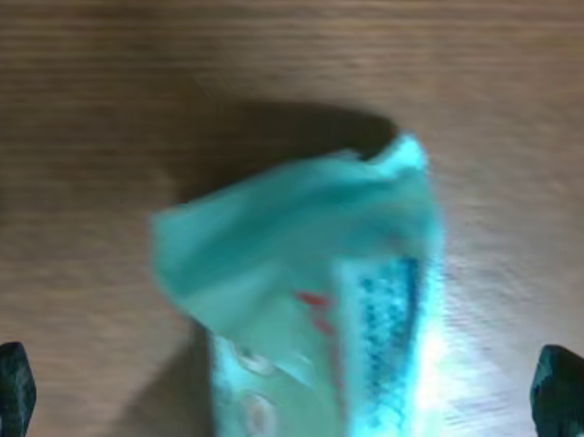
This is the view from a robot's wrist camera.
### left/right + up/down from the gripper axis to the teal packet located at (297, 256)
In the gripper's frame, pointing the fingers straight at the teal packet located at (297, 256) calls for a shift of 3 millimeters to the right and 21 millimeters up.

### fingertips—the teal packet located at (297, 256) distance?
The teal packet located at (297, 256) lies roughly 22 millimeters from the fingertips.

